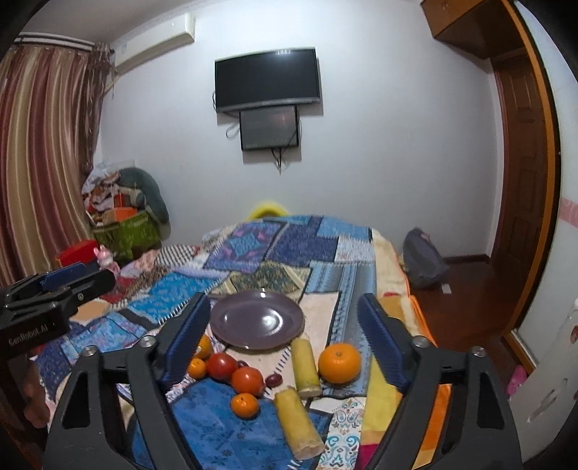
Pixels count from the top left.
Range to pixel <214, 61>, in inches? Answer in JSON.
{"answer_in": 49.1}
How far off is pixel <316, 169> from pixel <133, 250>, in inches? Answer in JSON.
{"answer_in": 52.2}
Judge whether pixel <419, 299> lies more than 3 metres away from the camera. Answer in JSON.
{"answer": false}
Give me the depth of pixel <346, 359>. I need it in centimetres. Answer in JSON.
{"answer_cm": 28.4}
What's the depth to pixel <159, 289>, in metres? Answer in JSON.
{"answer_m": 0.628}
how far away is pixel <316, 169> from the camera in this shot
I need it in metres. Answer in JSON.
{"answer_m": 1.489}
